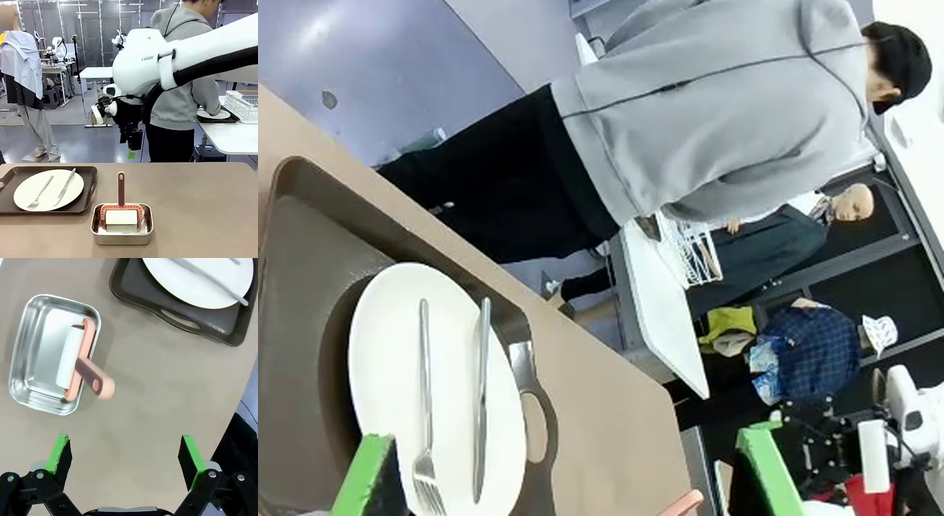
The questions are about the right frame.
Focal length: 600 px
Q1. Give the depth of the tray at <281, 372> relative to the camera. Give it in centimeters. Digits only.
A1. 37.4

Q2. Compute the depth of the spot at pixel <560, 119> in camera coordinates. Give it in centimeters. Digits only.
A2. 113.0

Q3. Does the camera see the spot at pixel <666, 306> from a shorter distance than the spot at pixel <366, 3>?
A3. yes

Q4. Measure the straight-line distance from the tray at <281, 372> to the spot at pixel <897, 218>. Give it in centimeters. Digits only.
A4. 434.5

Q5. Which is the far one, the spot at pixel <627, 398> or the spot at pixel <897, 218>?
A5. spot at pixel <897, 218>

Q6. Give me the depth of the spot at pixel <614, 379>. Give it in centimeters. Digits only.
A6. 101.2

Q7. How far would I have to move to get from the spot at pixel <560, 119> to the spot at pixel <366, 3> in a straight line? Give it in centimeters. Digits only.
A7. 149.9

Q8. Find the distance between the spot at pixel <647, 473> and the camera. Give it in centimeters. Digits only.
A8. 100.2

